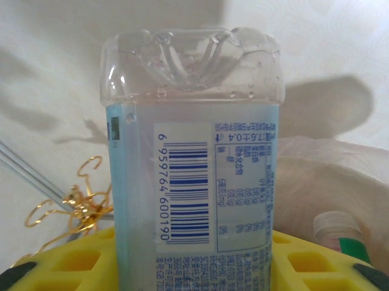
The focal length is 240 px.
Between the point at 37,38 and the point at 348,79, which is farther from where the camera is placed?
the point at 37,38

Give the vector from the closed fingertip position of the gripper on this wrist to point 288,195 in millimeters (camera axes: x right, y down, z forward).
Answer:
(107, 19, 180)

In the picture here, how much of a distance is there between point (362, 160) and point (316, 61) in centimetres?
12.5

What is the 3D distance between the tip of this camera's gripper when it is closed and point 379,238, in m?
0.203

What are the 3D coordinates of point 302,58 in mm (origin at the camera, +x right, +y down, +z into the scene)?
(120, -100, 263)

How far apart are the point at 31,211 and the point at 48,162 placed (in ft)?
0.681

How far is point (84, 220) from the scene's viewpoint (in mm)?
329

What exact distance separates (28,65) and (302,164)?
0.438 m

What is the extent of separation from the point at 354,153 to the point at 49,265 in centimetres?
22.6

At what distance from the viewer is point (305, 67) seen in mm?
270

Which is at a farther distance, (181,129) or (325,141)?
(325,141)

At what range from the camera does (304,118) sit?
31.9 centimetres

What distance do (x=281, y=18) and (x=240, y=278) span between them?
25.6cm

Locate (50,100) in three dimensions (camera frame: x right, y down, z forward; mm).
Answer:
(-271, -88, 445)

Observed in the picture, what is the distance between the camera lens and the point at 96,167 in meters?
0.583

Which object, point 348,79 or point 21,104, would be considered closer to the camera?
point 348,79

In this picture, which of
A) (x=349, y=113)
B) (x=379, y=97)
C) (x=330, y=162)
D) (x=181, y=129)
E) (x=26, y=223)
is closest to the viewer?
(x=181, y=129)

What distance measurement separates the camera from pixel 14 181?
70.5 centimetres

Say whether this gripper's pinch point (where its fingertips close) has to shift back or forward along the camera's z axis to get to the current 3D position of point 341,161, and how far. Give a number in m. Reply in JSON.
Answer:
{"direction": "forward", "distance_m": 0.112}

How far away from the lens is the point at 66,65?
14.51 inches

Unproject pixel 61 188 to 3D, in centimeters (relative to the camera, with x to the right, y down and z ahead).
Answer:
(-43.2, 13.2, 76.9)

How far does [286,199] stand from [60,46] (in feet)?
1.220

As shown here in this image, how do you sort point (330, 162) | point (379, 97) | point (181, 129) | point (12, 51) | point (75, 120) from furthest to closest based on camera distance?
point (75, 120), point (12, 51), point (379, 97), point (330, 162), point (181, 129)

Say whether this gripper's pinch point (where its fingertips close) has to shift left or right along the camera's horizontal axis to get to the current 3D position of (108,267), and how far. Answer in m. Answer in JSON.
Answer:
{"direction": "left", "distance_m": 0.023}

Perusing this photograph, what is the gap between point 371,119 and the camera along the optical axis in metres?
0.292

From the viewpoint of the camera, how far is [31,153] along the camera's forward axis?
0.643m

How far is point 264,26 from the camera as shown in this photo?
25.1 cm
